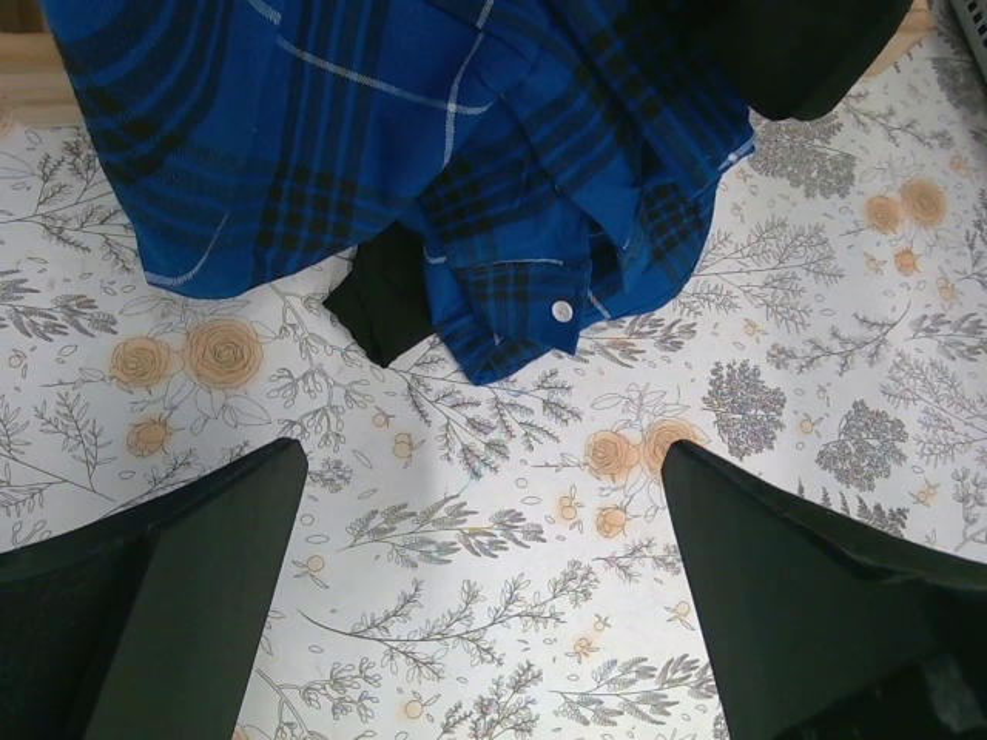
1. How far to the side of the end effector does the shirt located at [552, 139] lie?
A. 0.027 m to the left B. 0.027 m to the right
B
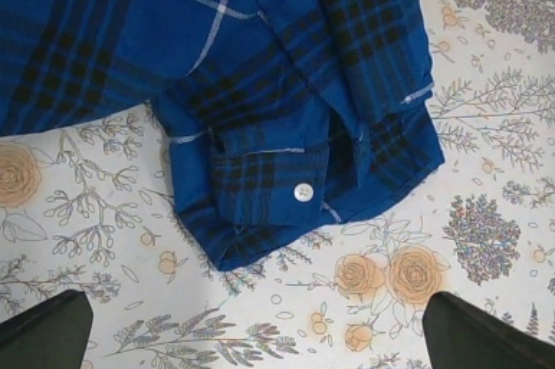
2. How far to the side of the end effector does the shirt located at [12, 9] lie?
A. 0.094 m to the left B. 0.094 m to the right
A
